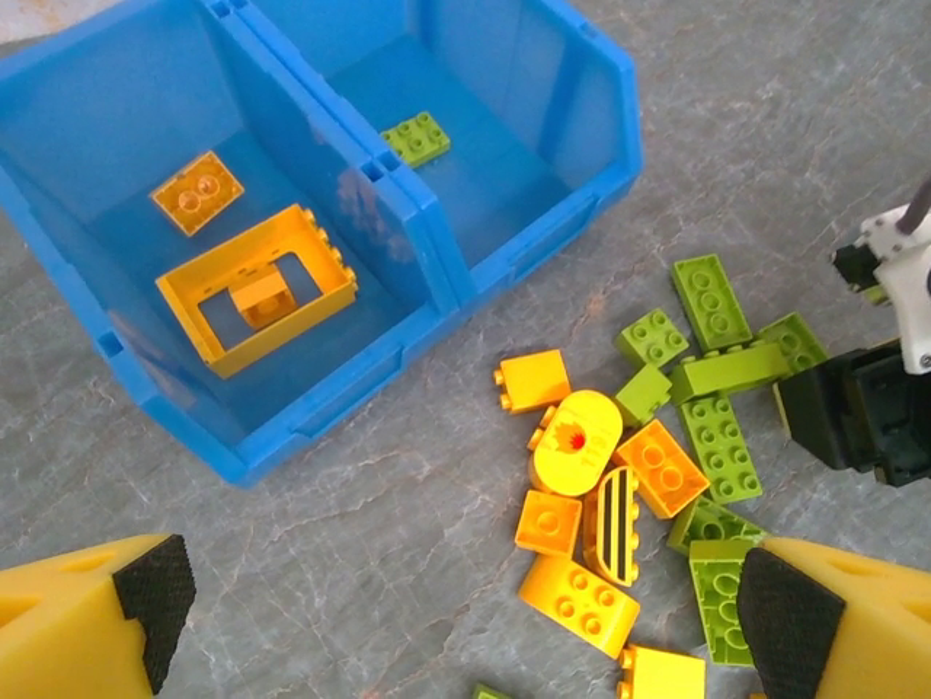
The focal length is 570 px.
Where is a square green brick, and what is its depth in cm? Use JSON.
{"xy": [650, 341], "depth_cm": 36.0}
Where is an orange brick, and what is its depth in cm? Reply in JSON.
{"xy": [671, 476], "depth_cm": 33.2}
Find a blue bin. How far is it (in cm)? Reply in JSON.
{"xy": [282, 86], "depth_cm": 29.6}
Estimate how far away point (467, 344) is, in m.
0.373
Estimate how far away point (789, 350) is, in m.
0.368
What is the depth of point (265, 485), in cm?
33.8
